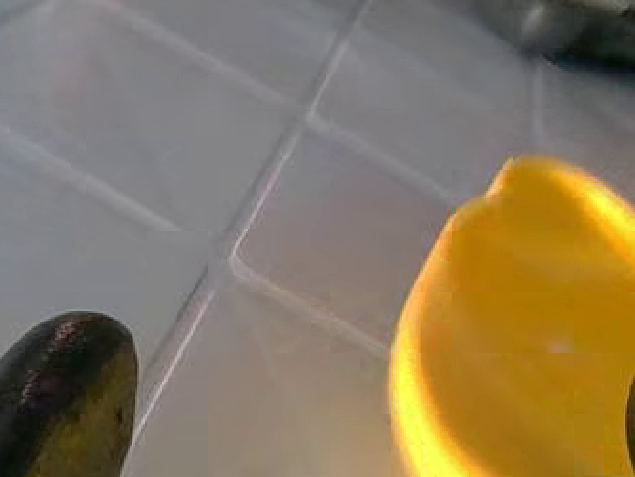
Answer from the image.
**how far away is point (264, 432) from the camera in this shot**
From where the picture was taken, point (264, 432) is about 177 mm away.

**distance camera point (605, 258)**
The distance between the camera and point (605, 258) comes out to 212 mm.

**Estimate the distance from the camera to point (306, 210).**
From where the picture was taken, point (306, 210) is about 259 mm away.

